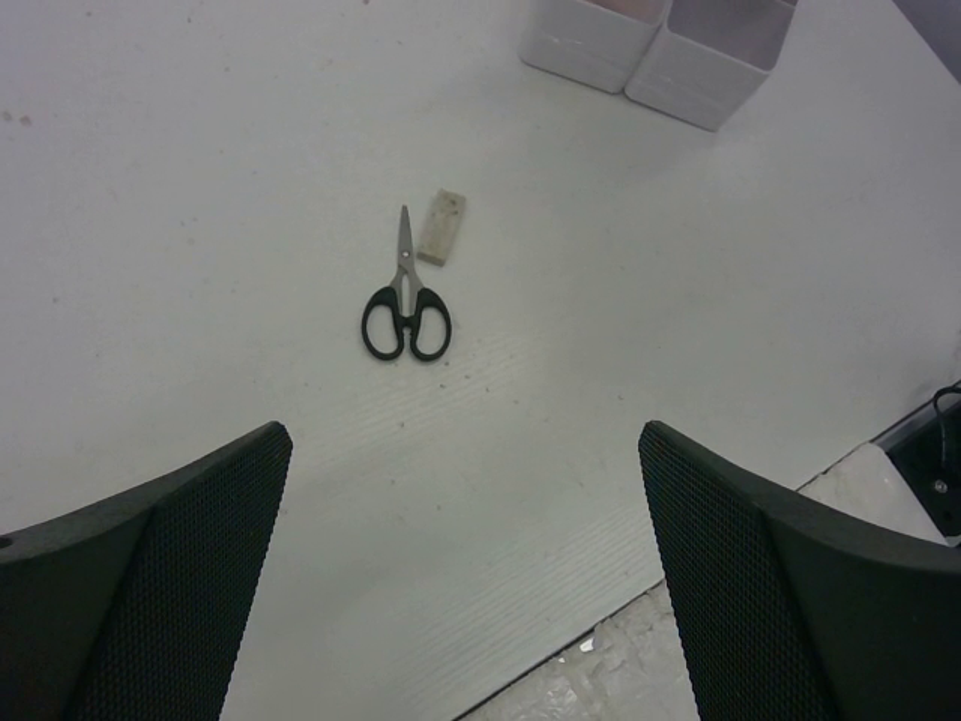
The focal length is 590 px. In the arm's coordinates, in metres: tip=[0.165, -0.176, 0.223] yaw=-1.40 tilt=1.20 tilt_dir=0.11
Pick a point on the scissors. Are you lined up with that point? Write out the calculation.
Scissors: pixel (388, 299)
Going straight down, the gripper lands at: (408, 531)
Error right in the picture ~ -0.021 m
Error up in the picture ~ 0.148 m
Picture right, in the arm's axes = (cos(yaw), sin(yaw)) = (cos(-1.40), sin(-1.40)) = (0.170, -0.985)
Picture up, in the arm's axes = (-sin(yaw), cos(yaw)) = (0.985, 0.170)
Move = error right * picture right + error up * picture up = -0.021 * (0.170, -0.985) + 0.148 * (0.985, 0.170) = (0.142, 0.046) m
Goal = tip + move = (0.165, -0.176) + (0.142, 0.046) = (0.307, -0.130) m
Length of the move = sqrt(0.142**2 + 0.046**2) = 0.149 m
Lined up (within 0.02 m)? 0.149 >= 0.02, so no
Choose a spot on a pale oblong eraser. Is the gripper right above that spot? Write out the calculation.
Pale oblong eraser: pixel (448, 206)
Going straight down, the gripper lands at: (408, 531)
Error right in the picture ~ 0.016 m
Error up in the picture ~ 0.221 m
Picture right, in the arm's axes = (cos(yaw), sin(yaw)) = (cos(-1.40), sin(-1.40)) = (0.170, -0.985)
Picture up, in the arm's axes = (-sin(yaw), cos(yaw)) = (0.985, 0.170)
Move = error right * picture right + error up * picture up = 0.016 * (0.170, -0.985) + 0.221 * (0.985, 0.170) = (0.220, 0.022) m
Goal = tip + move = (0.165, -0.176) + (0.220, 0.022) = (0.385, -0.154) m
Length of the move = sqrt(0.220**2 + 0.022**2) = 0.221 m
Lined up (within 0.02 m)? 0.221 >= 0.02, so no
